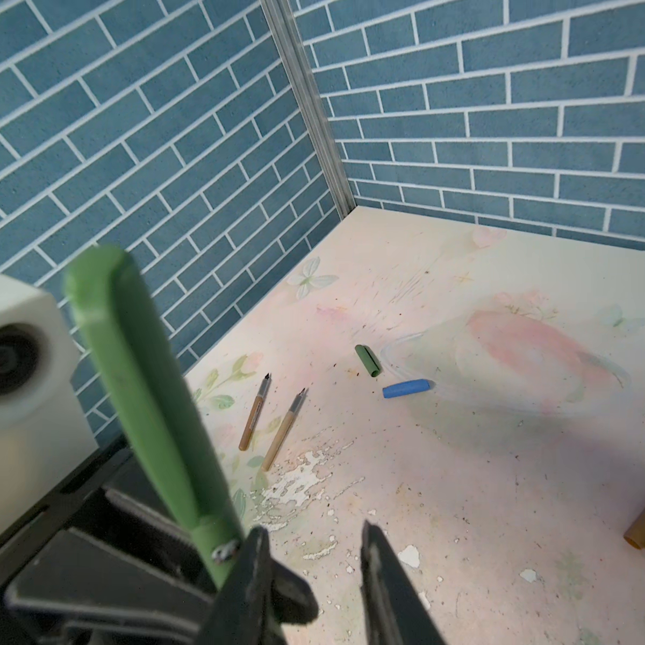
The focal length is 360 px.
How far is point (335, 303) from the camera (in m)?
0.639
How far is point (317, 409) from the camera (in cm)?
51.2
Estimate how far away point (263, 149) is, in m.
0.695
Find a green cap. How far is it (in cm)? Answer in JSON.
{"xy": [366, 361], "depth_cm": 51.9}
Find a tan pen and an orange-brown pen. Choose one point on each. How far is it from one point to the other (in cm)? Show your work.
Tan pen: pixel (284, 430), depth ≈ 50.8 cm
Orange-brown pen: pixel (256, 412), depth ≈ 54.7 cm
Offset across the image ≈ 4.8 cm
Depth offset = 54.7 − 50.8 = 3.9 cm
Distance = √(offset across the image² + depth offset²) = √(4.8² + 3.9²) = 6.2 cm
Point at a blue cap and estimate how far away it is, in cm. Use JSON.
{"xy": [406, 388], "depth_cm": 46.6}
